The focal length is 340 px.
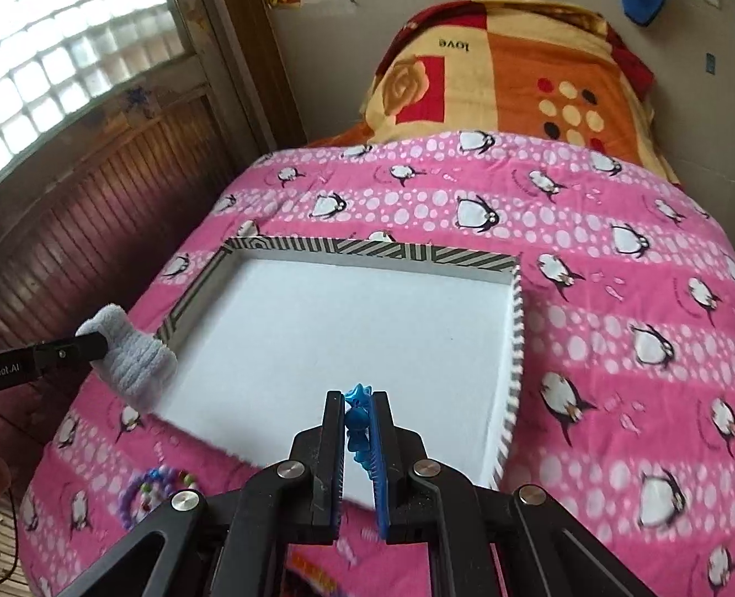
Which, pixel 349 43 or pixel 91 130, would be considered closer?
pixel 91 130

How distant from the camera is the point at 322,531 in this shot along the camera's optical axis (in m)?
0.062

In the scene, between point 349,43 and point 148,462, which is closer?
point 148,462

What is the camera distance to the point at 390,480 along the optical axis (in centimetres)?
7.2

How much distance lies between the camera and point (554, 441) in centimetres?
20.6

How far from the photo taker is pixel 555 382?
23.7cm

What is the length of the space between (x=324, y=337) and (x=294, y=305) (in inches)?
2.20

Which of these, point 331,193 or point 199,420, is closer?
point 199,420

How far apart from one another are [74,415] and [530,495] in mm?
466

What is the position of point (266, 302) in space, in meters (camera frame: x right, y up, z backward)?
(-0.107, -0.004, -0.350)

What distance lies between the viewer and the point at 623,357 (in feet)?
0.769

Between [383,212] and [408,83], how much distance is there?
287mm

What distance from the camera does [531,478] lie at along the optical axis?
19.2cm

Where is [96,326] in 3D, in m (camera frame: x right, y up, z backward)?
(-0.186, -0.017, -0.179)

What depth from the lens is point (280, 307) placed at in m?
0.341

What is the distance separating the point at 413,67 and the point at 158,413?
64.0 cm

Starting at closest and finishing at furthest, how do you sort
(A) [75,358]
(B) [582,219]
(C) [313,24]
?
(A) [75,358] → (B) [582,219] → (C) [313,24]

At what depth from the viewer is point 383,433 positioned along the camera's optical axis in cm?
9.2

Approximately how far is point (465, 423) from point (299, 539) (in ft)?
0.632

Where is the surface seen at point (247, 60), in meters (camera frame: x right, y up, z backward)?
(-0.266, 0.555, -0.610)

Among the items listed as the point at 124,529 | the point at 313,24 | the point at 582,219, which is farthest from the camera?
the point at 313,24

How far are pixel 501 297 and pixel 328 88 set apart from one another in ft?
2.324

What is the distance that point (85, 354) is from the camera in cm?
16.0
